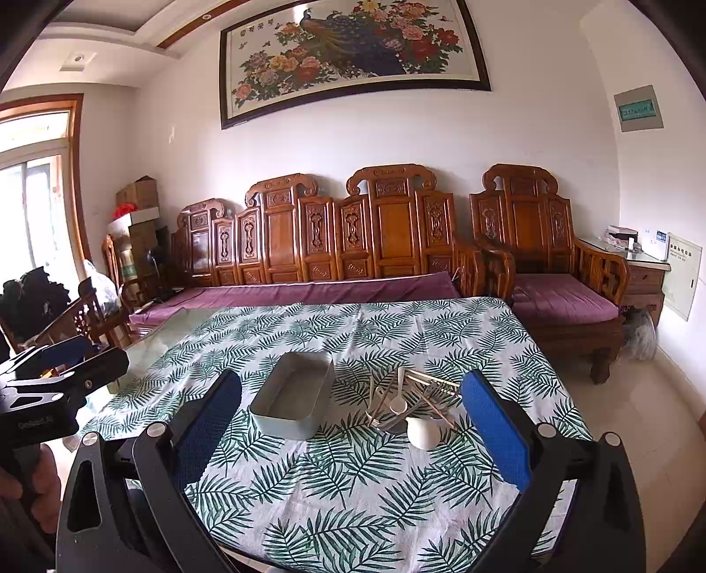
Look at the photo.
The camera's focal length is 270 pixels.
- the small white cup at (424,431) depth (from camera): 39 centimeters
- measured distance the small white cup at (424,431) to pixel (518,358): 33 centimeters
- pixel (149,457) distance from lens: 5 centimeters
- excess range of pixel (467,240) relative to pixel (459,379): 87 centimeters
